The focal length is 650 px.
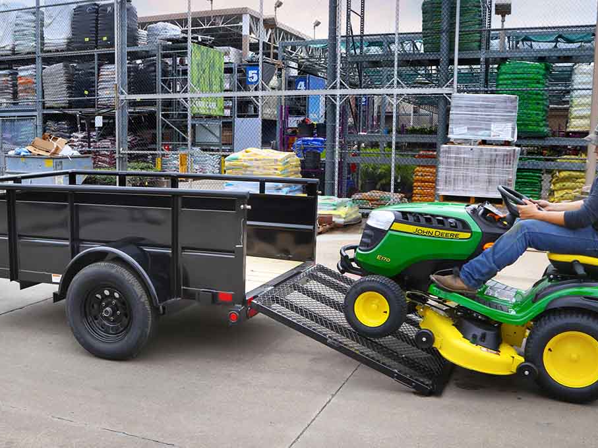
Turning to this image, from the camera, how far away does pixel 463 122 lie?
12143 mm

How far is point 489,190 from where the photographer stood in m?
11.9

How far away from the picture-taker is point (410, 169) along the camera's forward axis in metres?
17.0

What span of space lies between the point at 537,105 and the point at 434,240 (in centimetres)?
918

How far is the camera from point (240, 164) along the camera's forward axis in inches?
522

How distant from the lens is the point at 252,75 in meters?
21.4

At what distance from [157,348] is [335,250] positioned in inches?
205

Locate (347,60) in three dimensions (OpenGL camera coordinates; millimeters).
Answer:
(1126, 3776, -15197)

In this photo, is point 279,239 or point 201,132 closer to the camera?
point 279,239

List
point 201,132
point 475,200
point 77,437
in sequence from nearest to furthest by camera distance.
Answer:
point 77,437 → point 475,200 → point 201,132

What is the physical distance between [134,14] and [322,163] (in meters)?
7.93

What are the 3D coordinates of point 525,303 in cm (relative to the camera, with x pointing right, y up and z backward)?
(168, -59, -491)

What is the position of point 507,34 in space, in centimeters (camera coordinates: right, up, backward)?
(518, 472, -1646)

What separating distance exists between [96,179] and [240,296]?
24.0 feet

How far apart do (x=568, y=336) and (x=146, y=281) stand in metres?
3.16

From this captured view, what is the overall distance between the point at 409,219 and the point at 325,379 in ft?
4.63

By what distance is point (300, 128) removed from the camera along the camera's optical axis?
22997 mm

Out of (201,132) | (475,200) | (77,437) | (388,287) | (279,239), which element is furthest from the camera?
(201,132)

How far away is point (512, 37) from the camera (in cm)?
1773

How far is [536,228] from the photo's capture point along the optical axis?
4.77m

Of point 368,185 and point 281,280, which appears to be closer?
point 281,280

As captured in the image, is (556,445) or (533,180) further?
(533,180)

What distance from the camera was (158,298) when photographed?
5.20 meters
